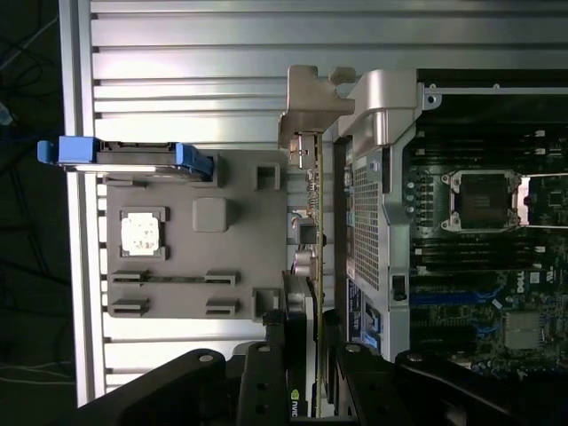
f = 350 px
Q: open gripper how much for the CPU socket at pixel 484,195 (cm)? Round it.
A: 8cm
